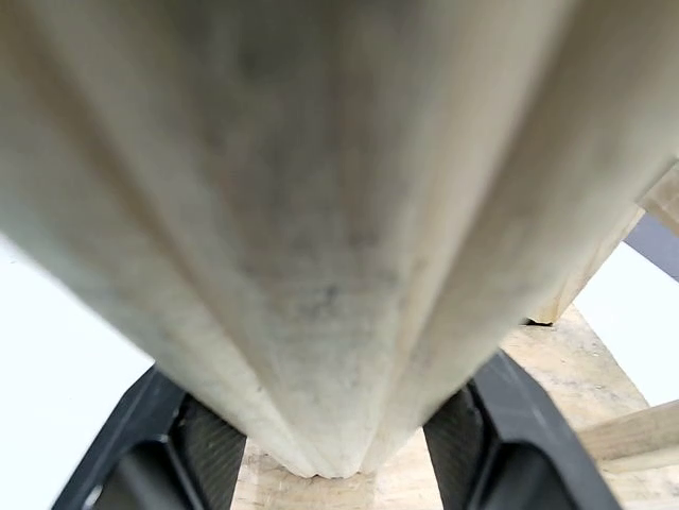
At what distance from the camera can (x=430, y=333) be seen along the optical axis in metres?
0.06

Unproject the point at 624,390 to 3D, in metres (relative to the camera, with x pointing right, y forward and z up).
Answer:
(0.137, 0.153, -0.055)

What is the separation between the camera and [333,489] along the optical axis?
0.10 meters

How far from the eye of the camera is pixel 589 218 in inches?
1.71

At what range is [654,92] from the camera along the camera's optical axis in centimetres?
3.5

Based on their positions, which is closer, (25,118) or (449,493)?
(25,118)

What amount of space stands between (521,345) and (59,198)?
0.19m

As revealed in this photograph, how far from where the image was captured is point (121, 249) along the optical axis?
44 mm

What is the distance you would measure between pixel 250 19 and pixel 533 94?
0.03m

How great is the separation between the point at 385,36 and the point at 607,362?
0.663 feet

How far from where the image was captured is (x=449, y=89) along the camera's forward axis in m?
0.04

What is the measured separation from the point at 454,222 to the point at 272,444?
2.65 inches

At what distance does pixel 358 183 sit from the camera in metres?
0.04

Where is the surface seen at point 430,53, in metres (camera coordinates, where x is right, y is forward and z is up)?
(0.009, 0.032, 0.022)

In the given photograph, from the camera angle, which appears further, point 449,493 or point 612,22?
point 449,493

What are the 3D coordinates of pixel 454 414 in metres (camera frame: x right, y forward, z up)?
(0.024, 0.066, -0.028)

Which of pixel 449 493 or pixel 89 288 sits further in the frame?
pixel 449 493

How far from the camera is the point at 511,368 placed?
0.214 ft

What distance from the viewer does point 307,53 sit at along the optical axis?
33 millimetres

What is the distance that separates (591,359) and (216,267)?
19.6cm
